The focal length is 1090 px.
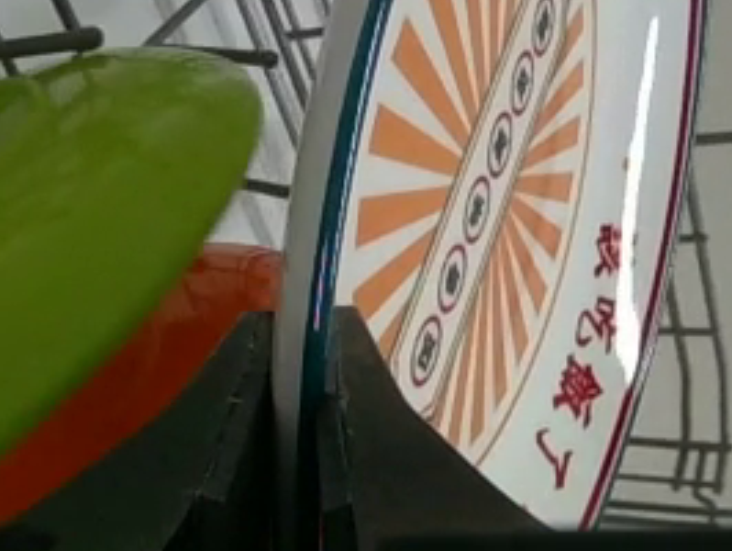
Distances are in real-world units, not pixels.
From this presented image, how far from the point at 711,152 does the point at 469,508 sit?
610mm

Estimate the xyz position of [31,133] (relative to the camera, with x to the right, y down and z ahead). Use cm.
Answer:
(-5.9, -2.5, 19.0)

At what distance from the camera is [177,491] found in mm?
85

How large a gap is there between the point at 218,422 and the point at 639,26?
0.179 meters

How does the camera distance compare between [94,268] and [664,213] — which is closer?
[94,268]

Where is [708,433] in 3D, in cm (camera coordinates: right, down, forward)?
(24.8, 11.4, 80.5)

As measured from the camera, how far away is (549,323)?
25.4cm

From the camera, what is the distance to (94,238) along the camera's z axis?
0.169 metres

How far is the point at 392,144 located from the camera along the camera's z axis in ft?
0.548

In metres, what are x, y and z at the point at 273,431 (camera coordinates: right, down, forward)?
(-0.009, 0.014, 0.103)

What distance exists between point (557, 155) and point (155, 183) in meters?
0.095

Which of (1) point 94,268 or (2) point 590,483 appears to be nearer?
(1) point 94,268

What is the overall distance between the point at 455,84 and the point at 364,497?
0.112m

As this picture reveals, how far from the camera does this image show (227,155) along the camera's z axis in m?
0.186

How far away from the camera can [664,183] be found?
278 millimetres

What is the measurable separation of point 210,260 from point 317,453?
155mm

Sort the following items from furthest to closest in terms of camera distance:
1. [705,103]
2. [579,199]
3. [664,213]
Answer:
[705,103] → [664,213] → [579,199]

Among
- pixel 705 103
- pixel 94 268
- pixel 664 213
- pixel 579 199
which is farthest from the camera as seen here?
pixel 705 103

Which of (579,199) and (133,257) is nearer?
(133,257)

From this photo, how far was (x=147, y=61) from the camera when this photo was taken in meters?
0.212

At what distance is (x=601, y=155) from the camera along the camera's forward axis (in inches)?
10.03

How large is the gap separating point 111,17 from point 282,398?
30.5 centimetres

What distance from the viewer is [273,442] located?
103 millimetres
